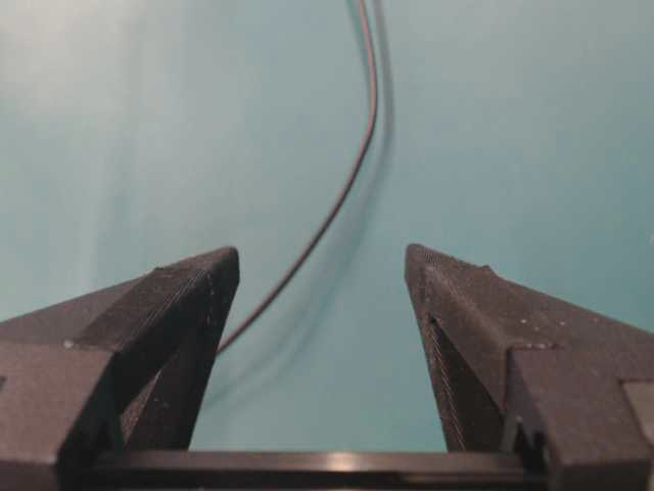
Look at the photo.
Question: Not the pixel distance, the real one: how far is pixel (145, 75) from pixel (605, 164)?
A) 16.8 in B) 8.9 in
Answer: B) 8.9 in

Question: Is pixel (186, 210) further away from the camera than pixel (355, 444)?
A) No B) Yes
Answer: B) Yes

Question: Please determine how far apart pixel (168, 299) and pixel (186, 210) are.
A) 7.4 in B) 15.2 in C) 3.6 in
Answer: A) 7.4 in

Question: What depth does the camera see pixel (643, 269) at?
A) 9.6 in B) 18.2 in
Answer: A) 9.6 in

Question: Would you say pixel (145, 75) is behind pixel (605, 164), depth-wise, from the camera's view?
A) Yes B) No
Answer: A) Yes

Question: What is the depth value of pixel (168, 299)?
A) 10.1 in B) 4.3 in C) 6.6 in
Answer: B) 4.3 in

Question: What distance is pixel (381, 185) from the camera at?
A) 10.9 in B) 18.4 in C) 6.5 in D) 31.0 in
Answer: A) 10.9 in

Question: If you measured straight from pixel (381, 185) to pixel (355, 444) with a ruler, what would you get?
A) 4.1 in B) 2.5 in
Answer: A) 4.1 in

